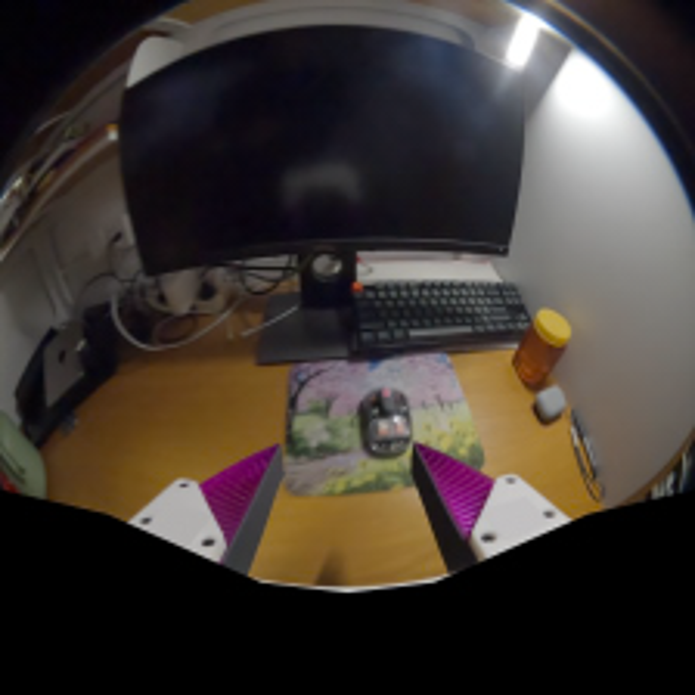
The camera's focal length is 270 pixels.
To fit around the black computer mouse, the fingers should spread 6.3 cm.
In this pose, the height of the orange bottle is 11.6 cm.
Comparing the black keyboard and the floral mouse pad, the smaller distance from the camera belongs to the floral mouse pad.
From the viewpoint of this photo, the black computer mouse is 32.9 cm away.
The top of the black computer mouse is 4.1 cm above the table.
